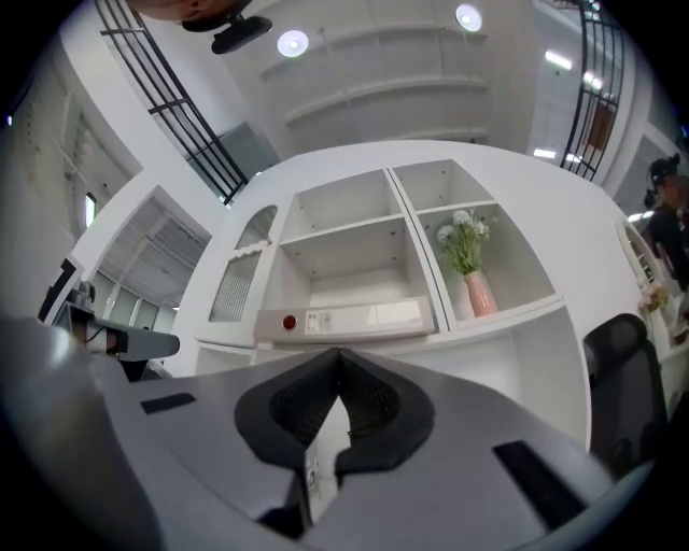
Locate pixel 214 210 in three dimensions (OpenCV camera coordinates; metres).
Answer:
(-1.581, -0.764, 1.622)

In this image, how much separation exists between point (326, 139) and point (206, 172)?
322.4 cm

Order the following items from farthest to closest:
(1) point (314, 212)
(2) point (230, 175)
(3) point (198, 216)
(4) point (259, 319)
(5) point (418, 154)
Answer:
(2) point (230, 175)
(3) point (198, 216)
(5) point (418, 154)
(1) point (314, 212)
(4) point (259, 319)

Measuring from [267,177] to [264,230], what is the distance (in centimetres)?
194.8

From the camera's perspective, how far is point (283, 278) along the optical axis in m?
0.51

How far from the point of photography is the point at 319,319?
0.903 feet

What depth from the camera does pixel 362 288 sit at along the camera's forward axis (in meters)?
0.63

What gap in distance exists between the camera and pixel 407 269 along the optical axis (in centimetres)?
55.9

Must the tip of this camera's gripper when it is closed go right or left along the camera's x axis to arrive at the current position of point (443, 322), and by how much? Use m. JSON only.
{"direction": "right", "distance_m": 0.188}

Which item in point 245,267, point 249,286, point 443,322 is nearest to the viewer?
point 443,322

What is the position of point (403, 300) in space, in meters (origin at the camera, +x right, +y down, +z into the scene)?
(0.098, 0.047, 0.257)

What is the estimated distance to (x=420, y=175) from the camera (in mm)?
596

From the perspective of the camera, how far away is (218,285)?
19.73 inches

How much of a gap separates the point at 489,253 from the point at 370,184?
53.9 centimetres

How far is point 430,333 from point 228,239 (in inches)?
63.78

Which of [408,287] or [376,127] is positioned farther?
[376,127]

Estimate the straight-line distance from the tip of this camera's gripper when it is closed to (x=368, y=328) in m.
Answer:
0.15

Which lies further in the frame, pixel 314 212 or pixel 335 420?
pixel 314 212

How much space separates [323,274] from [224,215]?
195.7 cm

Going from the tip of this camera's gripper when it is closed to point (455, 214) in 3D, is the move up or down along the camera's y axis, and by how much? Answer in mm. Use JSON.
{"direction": "up", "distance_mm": 202}

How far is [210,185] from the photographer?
1.75 metres

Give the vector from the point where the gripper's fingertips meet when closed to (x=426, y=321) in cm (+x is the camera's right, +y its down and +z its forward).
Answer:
(13.8, 2.4, 12.7)

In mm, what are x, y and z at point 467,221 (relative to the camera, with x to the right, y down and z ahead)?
(320, -132, 349)

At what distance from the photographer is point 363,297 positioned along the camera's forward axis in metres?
0.61

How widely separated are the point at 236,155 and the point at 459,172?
4.03 metres

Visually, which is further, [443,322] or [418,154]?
[418,154]

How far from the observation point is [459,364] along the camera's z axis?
0.39 m
